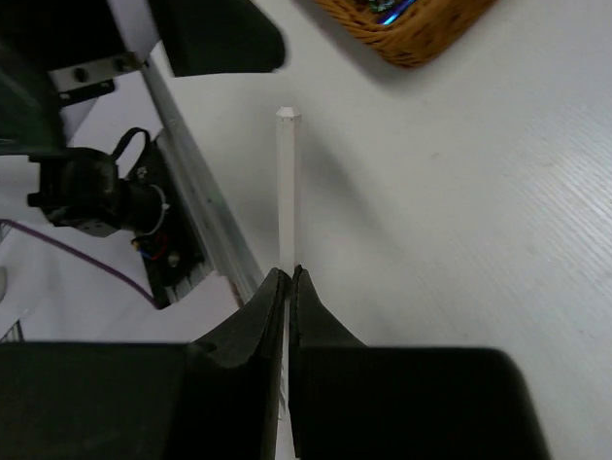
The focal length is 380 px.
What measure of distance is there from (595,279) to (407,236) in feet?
0.42

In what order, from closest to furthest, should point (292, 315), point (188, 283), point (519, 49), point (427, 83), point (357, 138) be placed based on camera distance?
point (292, 315)
point (519, 49)
point (427, 83)
point (357, 138)
point (188, 283)

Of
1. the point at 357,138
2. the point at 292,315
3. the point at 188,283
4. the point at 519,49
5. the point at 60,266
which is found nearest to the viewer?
the point at 292,315

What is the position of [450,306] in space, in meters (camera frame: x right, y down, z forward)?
(0.111, 0.059, 0.290)

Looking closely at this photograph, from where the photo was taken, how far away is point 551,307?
0.831 feet

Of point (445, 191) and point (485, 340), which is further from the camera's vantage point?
point (445, 191)

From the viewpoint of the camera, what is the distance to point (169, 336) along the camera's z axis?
0.46m

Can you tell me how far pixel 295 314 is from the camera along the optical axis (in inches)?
3.76

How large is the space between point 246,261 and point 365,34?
248 millimetres

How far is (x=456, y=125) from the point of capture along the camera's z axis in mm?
308

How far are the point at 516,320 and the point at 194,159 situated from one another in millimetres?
403

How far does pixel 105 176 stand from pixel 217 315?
190 mm

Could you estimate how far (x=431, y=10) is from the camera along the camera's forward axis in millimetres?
270

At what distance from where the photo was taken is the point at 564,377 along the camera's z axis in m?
0.24

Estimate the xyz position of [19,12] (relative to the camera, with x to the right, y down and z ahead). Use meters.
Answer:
(-0.111, -0.085, 0.148)

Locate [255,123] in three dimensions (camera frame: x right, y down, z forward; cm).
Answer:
(-5.9, -12.2, 43.9)

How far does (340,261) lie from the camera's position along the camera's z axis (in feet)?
1.15

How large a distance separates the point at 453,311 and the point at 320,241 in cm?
13.5

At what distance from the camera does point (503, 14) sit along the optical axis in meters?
0.30

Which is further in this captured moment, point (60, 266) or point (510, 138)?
point (60, 266)

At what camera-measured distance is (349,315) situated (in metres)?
0.34

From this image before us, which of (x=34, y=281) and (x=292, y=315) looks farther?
(x=34, y=281)

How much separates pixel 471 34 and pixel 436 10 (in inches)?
2.32
